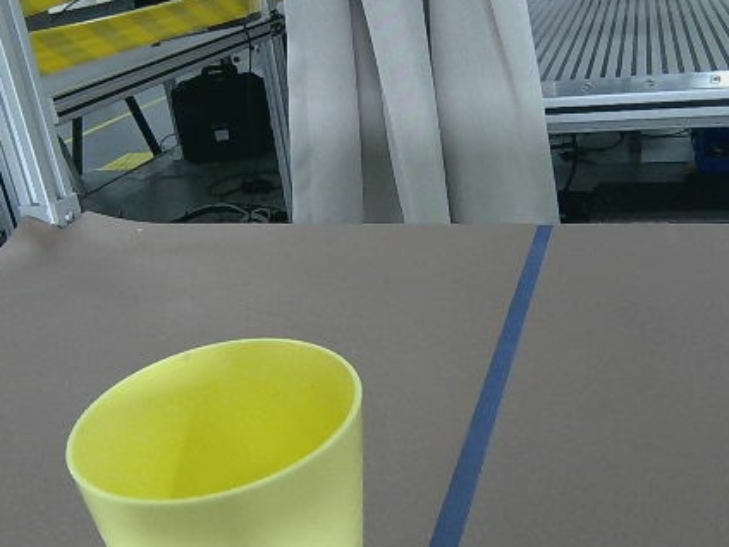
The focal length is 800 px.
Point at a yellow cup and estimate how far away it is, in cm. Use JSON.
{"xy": [214, 465], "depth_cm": 25.2}
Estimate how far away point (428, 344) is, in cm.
40.4
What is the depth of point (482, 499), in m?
0.295
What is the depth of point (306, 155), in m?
1.103
